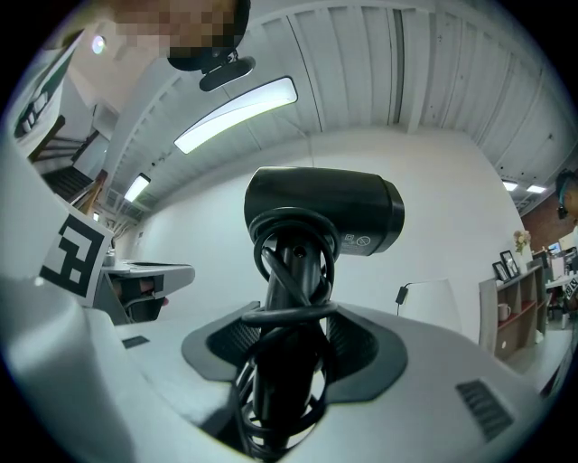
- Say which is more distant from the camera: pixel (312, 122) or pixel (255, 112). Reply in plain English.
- Between pixel (255, 112) and pixel (312, 122), the one that lies farther from the camera is pixel (312, 122).
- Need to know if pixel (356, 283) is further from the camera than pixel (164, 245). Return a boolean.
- false
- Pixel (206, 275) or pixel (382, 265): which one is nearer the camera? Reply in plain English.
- Measured from the camera, the closer of pixel (206, 275) and pixel (382, 265) is pixel (382, 265).
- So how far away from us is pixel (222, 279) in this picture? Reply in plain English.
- Pixel (222, 279) lies at roughly 0.911m from the camera.
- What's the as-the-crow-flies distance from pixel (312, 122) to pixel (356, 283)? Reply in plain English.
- Between pixel (312, 122) and pixel (356, 283), the distance is 1.452m.
